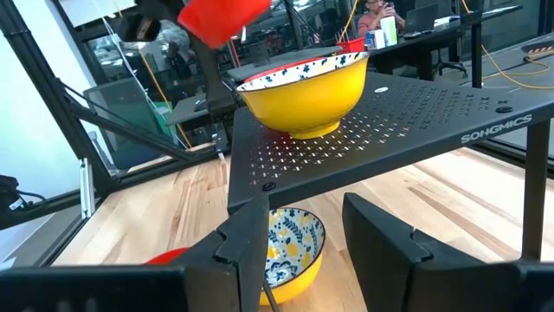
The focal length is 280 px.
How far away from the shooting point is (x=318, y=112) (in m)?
0.215

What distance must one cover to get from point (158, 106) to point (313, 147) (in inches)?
124.58

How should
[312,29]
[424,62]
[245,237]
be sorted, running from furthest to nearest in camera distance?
[312,29]
[424,62]
[245,237]

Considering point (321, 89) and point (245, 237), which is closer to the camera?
point (245, 237)

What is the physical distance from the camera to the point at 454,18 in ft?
7.582

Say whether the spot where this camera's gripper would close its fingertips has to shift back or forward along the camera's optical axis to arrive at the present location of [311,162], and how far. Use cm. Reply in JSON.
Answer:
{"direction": "forward", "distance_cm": 9.8}

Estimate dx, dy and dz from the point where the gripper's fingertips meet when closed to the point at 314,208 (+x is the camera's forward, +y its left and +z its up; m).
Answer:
(0.316, -0.043, -0.060)

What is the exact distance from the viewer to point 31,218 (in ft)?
2.353

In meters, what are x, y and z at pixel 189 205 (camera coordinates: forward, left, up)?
(0.546, 0.174, -0.096)

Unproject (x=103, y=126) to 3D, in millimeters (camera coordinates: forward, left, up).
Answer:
(686, 431, 73)

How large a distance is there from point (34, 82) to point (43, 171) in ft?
6.419

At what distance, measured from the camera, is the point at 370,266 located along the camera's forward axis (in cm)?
8.0

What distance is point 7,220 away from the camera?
27.53 inches

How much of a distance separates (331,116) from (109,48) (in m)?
3.603

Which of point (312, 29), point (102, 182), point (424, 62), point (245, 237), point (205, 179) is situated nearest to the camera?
point (245, 237)

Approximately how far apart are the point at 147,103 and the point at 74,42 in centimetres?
113.5

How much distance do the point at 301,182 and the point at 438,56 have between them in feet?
11.011

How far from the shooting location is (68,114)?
0.658 meters

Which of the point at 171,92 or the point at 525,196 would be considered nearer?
the point at 525,196

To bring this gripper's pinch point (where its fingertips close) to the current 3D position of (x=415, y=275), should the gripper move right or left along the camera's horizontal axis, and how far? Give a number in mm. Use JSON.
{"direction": "right", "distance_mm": 18}

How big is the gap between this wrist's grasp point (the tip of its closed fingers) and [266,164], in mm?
119

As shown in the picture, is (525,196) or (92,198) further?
(92,198)

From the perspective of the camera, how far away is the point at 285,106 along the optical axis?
211mm

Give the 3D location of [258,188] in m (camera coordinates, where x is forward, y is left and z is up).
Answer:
(0.191, 0.014, -0.022)

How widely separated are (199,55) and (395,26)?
2.111 meters

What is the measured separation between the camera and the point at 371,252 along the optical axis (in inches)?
3.09

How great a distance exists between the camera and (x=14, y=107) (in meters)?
1.977
